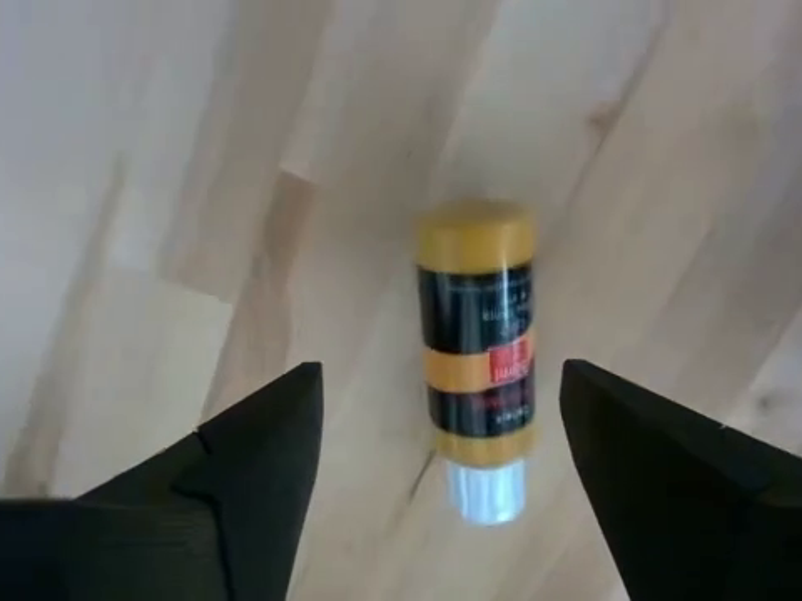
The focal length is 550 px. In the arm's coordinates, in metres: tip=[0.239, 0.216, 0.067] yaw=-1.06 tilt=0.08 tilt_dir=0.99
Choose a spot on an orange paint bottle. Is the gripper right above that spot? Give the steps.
Orange paint bottle: at (477, 354)
Where the gripper would land: (447, 320)
Gap right in the image ≈ 0.008 m
Gap up in the image ≈ -0.009 m
Image right, in the arm's axes = (cos(yaw), sin(yaw)) = (cos(-1.06), sin(-1.06)) = (0.489, -0.872)
Image up, in the arm's axes = (-sin(yaw), cos(yaw)) = (0.872, 0.489)
Move = gap right · image right + gap up · image up = 0.008 · (0.489, -0.872) + (-0.009) · (0.872, 0.489) = (-0.004, -0.011) m
Goal = tip + move = (0.239, 0.216) + (-0.004, -0.011) = (0.235, 0.205) m
Distance to move = √((-0.004)² + (-0.011)²) = 0.012 m
Lined up (within 0.02 m)? 0.012 < 0.02, so yes
